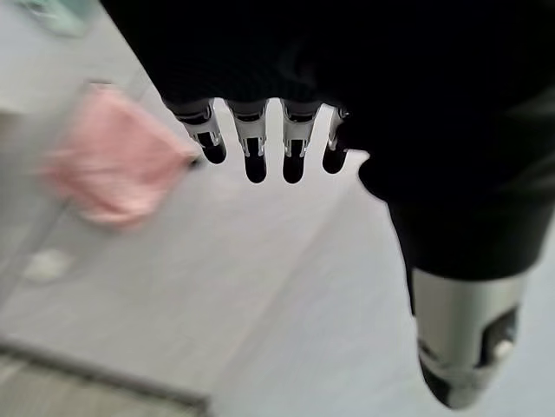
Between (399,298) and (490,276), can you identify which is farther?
(399,298)

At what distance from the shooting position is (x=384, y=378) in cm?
67.8

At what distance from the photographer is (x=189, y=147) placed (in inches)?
34.84

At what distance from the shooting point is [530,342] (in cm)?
53.3

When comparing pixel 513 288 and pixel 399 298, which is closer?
pixel 513 288

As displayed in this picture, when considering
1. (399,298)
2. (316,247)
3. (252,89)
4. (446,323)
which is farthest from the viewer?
(316,247)

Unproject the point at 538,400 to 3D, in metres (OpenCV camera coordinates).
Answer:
(0.455, 0.316, 0.475)

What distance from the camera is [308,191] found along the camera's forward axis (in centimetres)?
109.5

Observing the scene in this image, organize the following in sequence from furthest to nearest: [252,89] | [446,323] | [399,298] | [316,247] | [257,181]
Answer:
[316,247], [399,298], [257,181], [446,323], [252,89]

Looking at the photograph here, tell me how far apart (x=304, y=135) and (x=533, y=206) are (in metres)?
0.102

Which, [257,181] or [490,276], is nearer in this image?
[490,276]

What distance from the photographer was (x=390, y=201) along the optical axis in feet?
0.245

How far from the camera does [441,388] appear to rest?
12.1cm

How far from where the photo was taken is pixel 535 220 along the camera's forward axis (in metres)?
0.062

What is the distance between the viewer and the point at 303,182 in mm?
1073

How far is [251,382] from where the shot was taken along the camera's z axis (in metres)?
0.970

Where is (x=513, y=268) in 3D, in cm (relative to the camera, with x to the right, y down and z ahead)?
(5.8, 1.1, 6.8)

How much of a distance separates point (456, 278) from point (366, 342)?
2.565 ft

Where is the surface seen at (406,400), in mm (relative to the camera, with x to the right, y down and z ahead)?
(280, 402, 620)

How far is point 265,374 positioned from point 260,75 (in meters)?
1.043

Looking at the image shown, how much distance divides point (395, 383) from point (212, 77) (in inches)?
30.56

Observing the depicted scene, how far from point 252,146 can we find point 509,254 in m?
0.141

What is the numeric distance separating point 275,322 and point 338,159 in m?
1.016
